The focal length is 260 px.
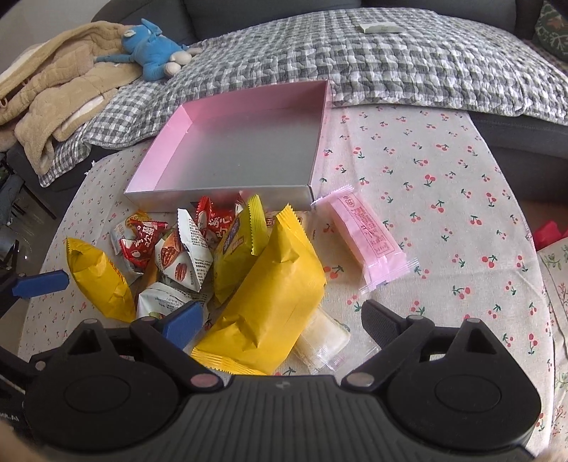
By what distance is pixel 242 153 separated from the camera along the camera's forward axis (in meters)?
0.333

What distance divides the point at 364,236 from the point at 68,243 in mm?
261

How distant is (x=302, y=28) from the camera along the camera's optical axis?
46.2 cm

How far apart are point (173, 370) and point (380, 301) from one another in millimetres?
179

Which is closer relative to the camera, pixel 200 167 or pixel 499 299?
pixel 499 299

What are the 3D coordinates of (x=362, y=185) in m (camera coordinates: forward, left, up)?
(0.265, -0.085, 0.058)

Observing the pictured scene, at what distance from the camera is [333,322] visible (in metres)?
0.188

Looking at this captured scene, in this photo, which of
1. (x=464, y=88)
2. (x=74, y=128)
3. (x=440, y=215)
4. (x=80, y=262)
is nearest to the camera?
(x=80, y=262)

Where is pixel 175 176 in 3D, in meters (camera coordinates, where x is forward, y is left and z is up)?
(0.351, 0.152, 0.093)

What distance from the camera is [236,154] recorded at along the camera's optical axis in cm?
33.5

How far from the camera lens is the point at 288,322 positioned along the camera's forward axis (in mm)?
165

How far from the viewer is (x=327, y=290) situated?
217 millimetres

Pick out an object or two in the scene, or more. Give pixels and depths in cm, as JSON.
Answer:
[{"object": "white nut pack", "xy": [185, 256], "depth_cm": 22.0}, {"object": "table", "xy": [444, 185], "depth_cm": 23.9}, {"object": "big yellow bag", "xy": [270, 306], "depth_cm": 15.7}, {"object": "small red pack", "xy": [142, 242], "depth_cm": 27.6}, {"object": "long pink pack", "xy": [366, 238], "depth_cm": 20.2}]

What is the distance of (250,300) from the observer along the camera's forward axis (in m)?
0.161

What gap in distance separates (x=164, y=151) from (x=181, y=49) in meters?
0.519

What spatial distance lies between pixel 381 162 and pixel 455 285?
15.9cm

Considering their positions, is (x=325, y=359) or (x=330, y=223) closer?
(x=325, y=359)

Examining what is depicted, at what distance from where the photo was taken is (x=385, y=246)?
0.196m
